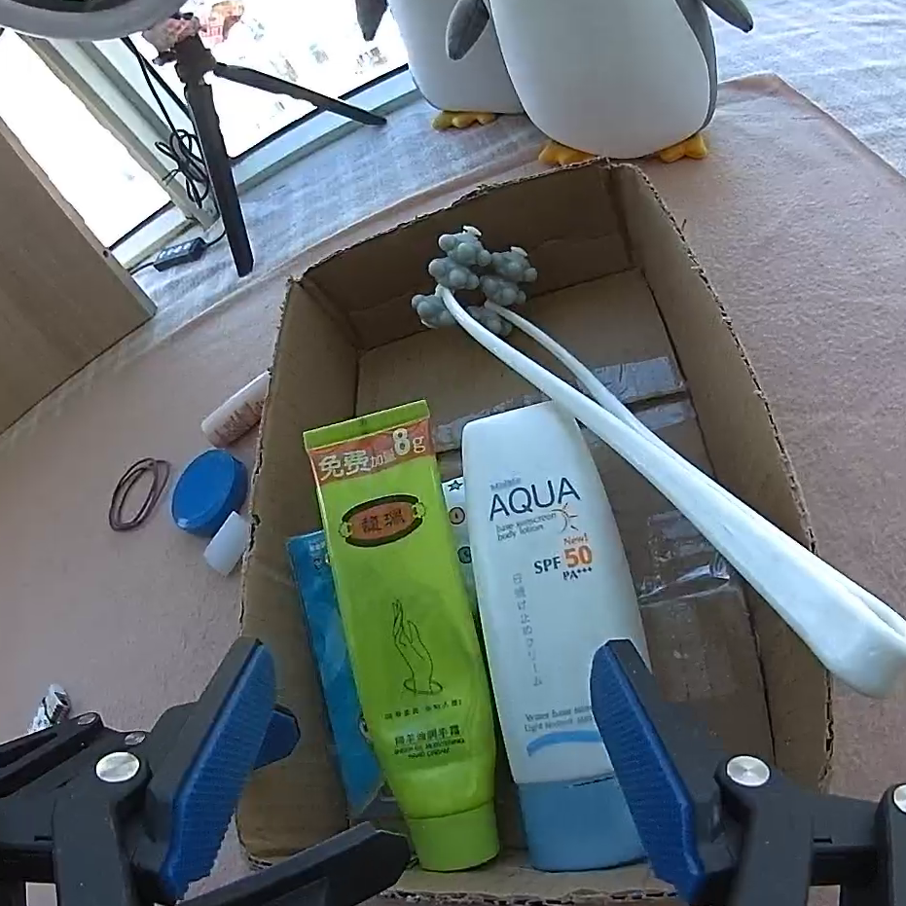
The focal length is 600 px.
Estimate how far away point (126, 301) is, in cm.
46.6
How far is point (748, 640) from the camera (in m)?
0.174
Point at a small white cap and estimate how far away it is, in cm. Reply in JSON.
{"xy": [224, 549], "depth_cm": 29.1}
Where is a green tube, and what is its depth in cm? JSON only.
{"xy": [408, 624], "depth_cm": 19.0}
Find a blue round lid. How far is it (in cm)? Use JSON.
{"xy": [213, 488], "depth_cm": 31.3}
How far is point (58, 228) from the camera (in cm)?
40.2
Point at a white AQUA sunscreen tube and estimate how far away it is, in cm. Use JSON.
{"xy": [554, 584], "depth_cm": 16.6}
